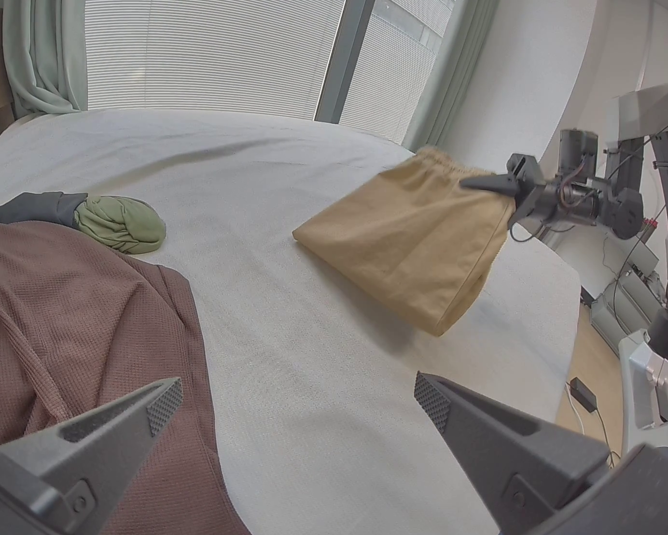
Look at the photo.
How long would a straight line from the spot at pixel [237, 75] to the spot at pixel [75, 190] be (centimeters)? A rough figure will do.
109cm

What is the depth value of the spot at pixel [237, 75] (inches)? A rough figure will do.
38in

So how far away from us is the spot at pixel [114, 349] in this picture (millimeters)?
150mm

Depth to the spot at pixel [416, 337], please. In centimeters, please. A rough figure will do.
33cm

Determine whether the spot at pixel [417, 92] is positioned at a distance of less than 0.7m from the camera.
no

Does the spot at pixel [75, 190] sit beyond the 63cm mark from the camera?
no

